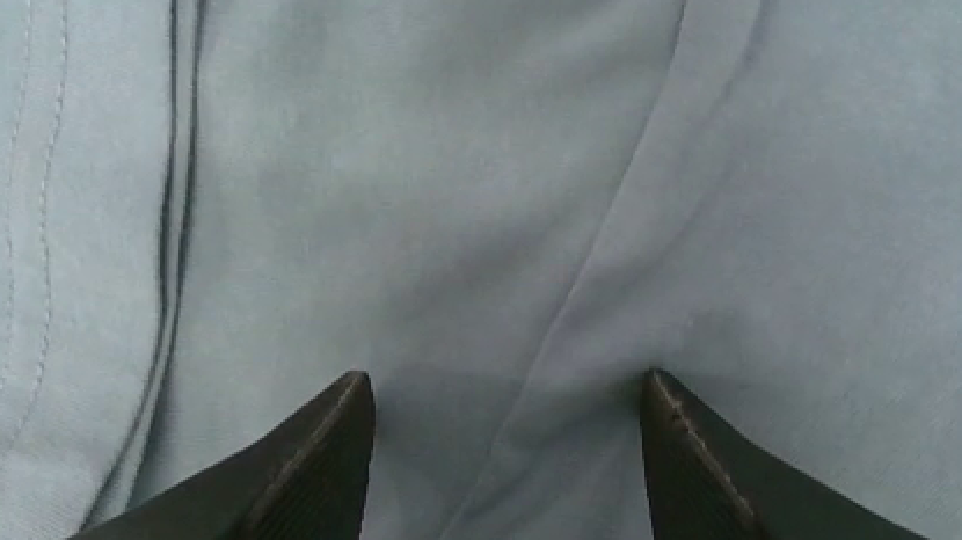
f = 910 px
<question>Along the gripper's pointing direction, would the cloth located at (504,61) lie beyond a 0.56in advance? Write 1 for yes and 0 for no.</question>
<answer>1</answer>
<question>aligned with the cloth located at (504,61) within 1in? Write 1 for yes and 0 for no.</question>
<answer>0</answer>
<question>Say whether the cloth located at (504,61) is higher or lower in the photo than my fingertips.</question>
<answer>higher</answer>
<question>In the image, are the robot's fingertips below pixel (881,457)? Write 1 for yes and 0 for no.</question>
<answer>0</answer>
